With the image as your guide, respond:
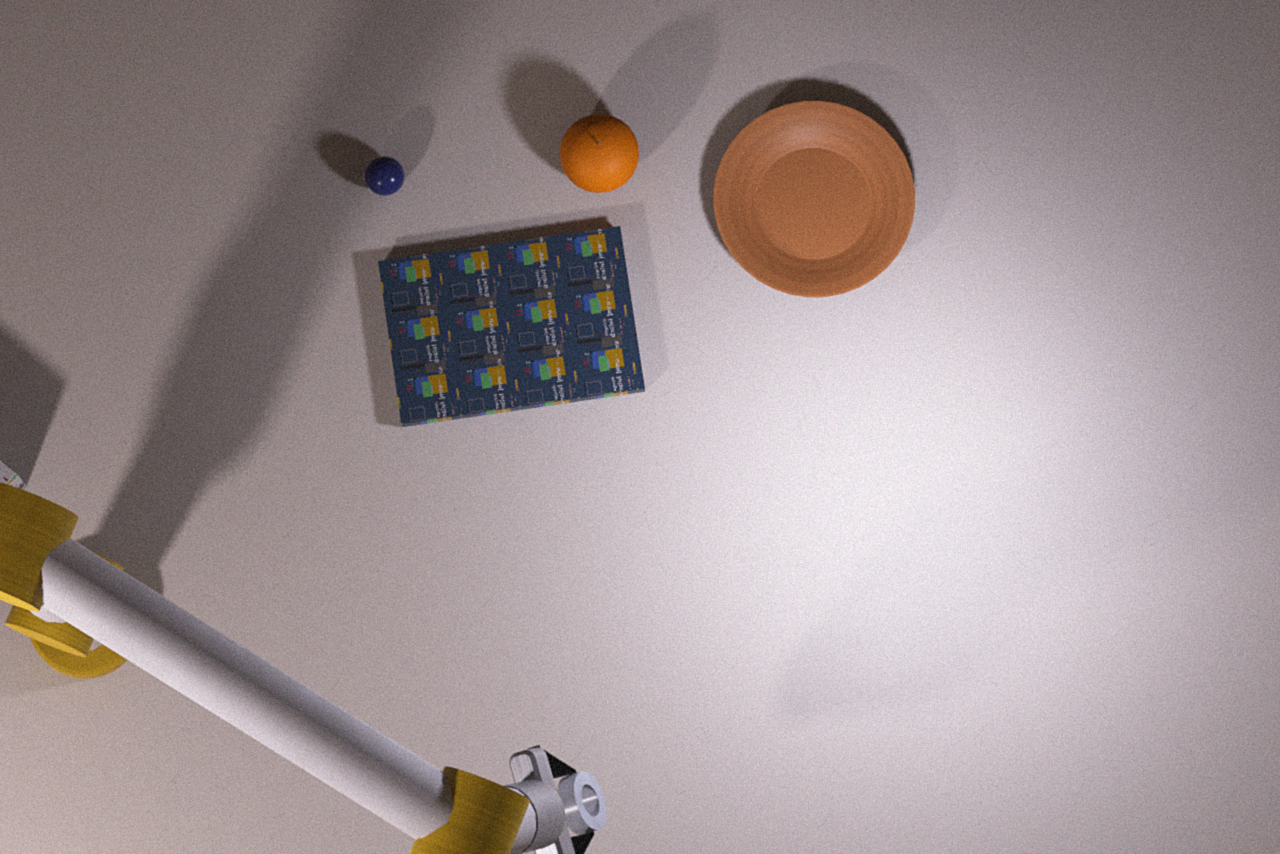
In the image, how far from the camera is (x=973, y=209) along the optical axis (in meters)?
4.690

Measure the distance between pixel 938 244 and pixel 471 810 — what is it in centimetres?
84.8

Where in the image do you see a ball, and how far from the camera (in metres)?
(384,176), 4.655 metres

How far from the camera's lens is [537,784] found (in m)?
4.323

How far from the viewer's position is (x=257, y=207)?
468.9cm

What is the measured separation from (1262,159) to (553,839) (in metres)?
1.029

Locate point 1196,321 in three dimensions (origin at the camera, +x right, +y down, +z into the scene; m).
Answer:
(0.555, -0.105, 4.670)

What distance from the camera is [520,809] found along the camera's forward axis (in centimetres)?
421.5

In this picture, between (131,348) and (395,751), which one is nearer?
(395,751)

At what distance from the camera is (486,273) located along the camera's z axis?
183.43 inches

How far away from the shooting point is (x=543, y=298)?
465.5 cm

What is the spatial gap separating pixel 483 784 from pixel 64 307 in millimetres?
778

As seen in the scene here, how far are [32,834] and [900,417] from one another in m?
0.948

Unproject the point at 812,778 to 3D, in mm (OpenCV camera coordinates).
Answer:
(169, 344, 4586)

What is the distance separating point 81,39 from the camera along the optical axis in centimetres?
472.0

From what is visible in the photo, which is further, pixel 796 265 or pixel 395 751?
pixel 796 265

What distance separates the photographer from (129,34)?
185.88 inches
